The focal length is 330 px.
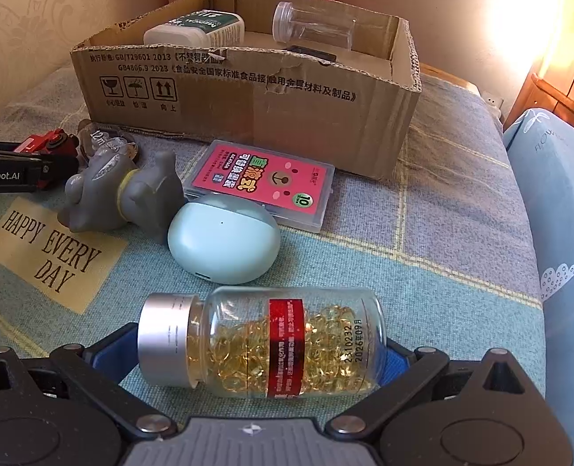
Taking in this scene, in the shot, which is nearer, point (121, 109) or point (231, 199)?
point (231, 199)

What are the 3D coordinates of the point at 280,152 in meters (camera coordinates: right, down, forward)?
(-0.004, -0.055, 0.223)

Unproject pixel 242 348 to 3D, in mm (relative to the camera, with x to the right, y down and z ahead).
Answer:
(-14, 38, 104)

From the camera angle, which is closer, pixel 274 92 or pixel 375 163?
pixel 274 92

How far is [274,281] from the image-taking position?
0.568 feet

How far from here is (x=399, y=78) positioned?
25.6 cm

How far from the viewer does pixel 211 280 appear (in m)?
0.159

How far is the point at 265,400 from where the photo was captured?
0.440 feet

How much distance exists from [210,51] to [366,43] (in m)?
0.266

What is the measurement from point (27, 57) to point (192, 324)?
44.3cm

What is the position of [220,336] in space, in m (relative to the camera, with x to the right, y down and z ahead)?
(-0.022, 0.035, 0.105)

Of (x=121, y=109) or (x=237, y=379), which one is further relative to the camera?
(x=121, y=109)

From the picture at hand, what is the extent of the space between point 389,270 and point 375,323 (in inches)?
3.19

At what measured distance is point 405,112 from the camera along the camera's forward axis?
17.5 centimetres

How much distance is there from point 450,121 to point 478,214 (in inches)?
5.53

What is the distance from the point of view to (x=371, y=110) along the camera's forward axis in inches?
7.13

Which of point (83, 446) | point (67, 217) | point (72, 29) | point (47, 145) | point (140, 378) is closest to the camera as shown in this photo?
point (83, 446)

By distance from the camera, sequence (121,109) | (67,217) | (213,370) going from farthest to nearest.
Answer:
(121,109) > (67,217) > (213,370)

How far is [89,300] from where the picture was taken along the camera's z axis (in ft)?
0.504

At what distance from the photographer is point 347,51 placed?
360 millimetres

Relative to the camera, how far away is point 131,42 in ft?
0.816

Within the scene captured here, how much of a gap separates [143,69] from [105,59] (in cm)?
3.5

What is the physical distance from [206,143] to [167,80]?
59 millimetres
